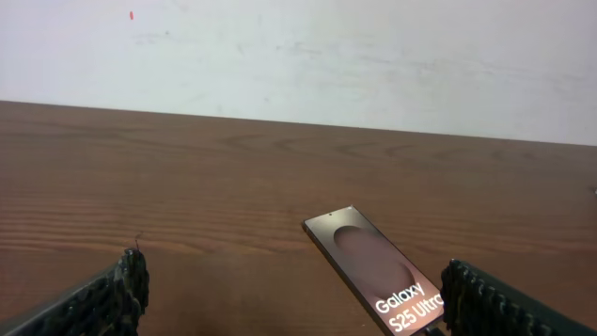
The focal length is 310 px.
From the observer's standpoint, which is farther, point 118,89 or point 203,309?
point 118,89

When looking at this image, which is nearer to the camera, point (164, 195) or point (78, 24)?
point (164, 195)

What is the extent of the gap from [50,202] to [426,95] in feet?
2.119

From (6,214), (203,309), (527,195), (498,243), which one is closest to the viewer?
(203,309)

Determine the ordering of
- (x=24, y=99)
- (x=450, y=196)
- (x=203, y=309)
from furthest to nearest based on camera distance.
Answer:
(x=24, y=99) → (x=450, y=196) → (x=203, y=309)

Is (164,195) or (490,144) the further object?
(490,144)

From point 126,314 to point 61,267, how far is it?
10.12 inches

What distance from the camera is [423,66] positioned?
599 millimetres

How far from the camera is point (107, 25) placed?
0.504 meters

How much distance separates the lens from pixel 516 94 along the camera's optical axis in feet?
2.153

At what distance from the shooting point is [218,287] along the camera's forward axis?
28.0cm

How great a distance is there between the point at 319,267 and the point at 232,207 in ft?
0.431

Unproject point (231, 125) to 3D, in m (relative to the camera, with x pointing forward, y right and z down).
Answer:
(0.574, -0.125, -0.079)

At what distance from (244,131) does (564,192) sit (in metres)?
0.576

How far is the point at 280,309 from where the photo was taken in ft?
0.883

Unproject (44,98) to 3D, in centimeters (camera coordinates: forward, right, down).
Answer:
(54.9, -45.7, -12.5)

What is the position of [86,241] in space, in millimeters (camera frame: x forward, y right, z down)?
(304, -211, 73)

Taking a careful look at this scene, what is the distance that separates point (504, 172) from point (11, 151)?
787 millimetres

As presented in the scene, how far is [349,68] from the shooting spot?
1.915 ft

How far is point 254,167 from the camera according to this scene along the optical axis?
46.2cm

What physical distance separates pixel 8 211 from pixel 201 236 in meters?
0.206

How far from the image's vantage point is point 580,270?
0.358 m

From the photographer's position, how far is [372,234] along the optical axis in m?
0.352
